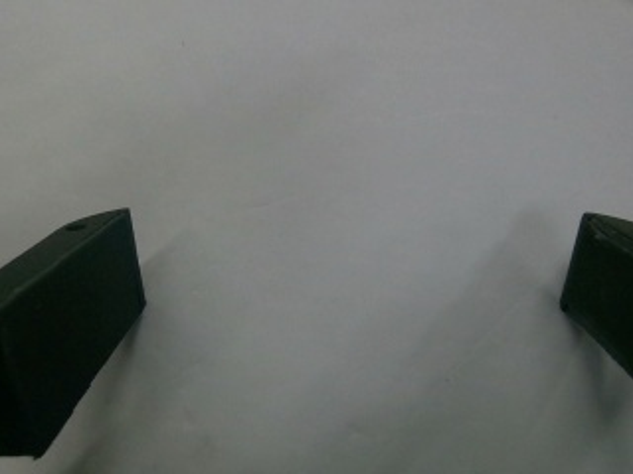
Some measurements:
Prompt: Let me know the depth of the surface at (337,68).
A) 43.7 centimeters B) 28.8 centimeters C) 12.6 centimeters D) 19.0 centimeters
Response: C

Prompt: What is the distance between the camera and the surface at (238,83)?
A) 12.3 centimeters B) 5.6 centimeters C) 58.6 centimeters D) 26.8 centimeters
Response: A

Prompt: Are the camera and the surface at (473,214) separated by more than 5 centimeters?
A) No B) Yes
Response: B

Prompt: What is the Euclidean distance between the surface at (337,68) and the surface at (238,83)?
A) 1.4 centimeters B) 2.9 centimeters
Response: B

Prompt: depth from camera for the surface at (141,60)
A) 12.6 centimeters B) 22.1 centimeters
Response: A

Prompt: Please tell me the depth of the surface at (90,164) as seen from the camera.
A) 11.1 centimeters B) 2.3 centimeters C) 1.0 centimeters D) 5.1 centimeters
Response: A

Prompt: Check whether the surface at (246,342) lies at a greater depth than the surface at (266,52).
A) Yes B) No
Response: B

